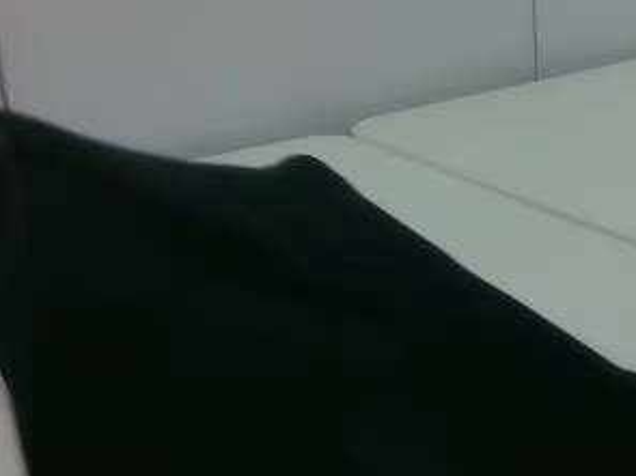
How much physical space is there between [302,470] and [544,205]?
0.964ft

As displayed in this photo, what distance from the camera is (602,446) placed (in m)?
0.44

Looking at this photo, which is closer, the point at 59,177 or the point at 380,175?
the point at 59,177

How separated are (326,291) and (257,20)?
323 mm

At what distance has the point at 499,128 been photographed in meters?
0.85

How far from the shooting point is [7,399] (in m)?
0.53

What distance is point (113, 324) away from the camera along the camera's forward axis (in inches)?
21.58

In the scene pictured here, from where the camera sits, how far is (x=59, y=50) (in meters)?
0.80

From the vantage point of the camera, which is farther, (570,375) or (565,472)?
(570,375)

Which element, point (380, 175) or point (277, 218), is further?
point (380, 175)

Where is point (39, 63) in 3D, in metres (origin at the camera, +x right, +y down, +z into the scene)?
(-0.163, -0.104, 0.795)

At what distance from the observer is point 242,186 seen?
0.71m

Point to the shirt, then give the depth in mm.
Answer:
(404,453), 445 mm

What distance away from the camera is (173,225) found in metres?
0.63

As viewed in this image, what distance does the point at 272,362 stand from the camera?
0.51 metres

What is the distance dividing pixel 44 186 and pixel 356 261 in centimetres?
16.0

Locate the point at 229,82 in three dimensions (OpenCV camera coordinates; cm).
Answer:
(-5.7, -10.1, 85.5)

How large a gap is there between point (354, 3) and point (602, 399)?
474 mm
